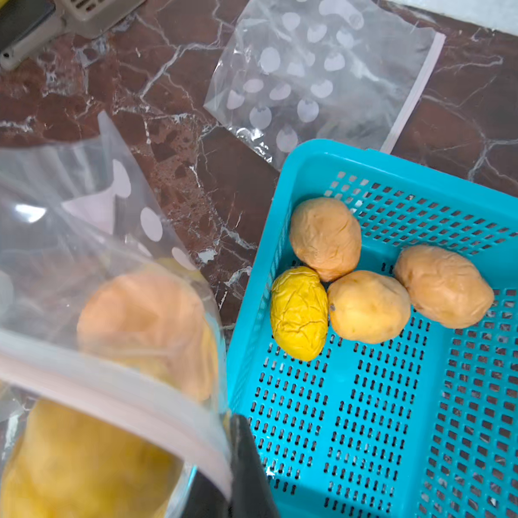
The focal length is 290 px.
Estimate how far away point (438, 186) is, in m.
0.241
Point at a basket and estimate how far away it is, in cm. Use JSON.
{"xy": [450, 427], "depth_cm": 28.6}
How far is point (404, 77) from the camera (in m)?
0.366
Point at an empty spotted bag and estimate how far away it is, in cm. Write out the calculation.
Pixel: (315, 75)
Endpoints: (230, 39), (405, 122)
Size in pixels = √((405 - 230)² + (122 - 39)²) = 194 px
Actual size ≈ 23.2 cm
Depth = focal length · actual size / size in pixels = 290 · 23.2 / 194 = 34.7 cm
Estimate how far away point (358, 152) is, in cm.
24.4
